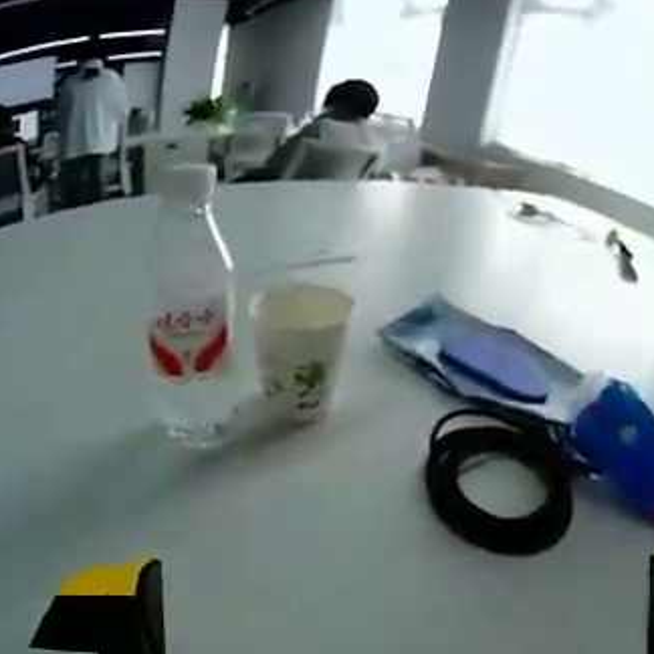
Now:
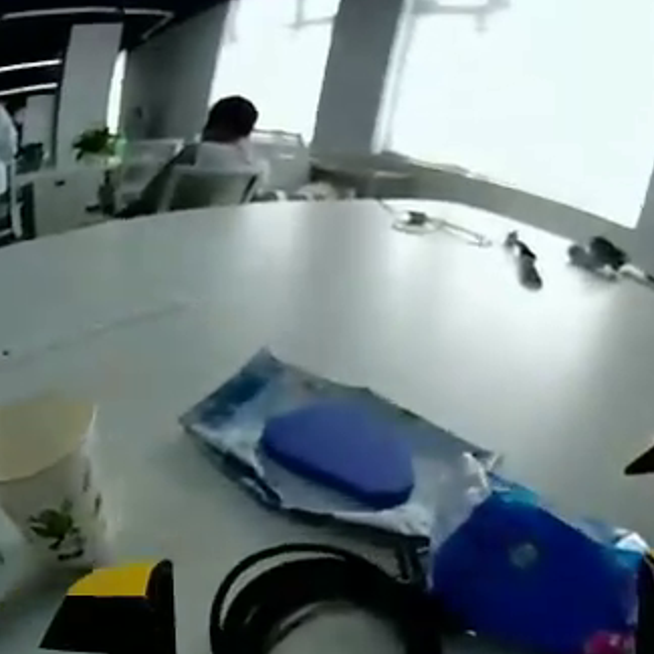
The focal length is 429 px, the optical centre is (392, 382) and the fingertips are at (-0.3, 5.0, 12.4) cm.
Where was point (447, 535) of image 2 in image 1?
[578, 413]
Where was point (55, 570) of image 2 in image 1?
[281, 420]
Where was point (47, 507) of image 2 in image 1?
[315, 358]
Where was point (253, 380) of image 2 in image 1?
[430, 312]
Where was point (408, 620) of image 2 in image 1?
[548, 471]
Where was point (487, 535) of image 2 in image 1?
[604, 416]
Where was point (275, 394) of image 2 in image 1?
[447, 324]
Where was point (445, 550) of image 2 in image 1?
[577, 421]
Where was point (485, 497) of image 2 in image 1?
[607, 385]
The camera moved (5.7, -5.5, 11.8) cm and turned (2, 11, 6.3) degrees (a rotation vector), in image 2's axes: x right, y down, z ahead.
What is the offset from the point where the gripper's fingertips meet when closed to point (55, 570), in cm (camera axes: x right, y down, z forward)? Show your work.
Match in image 1: (281, 420)
Lens distortion: too large to triangulate
Depth ≈ 16.3 cm
Right of the camera ≈ -18.5 cm
Down from the camera ≈ 10.3 cm
From the fingertips = (right, down, depth) − fingertips = (-18.5, 10.3, 16.3) − (-0.3, 5.0, 12.4) = (-18.2, 5.3, 3.9) cm
If I closed now, would that point be between the fingertips? no
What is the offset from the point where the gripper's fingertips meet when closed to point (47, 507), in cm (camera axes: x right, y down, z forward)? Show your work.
Match in image 1: (315, 358)
Lens distortion: too large to triangulate
Depth ≈ 14.5 cm
Right of the camera ≈ -16.1 cm
Down from the camera ≈ 5.8 cm
From the fingertips = (right, down, depth) − fingertips = (-16.1, 5.8, 14.5) − (-0.3, 5.0, 12.4) = (-15.8, 0.8, 2.1) cm
If I closed now, would that point be between the fingertips? no
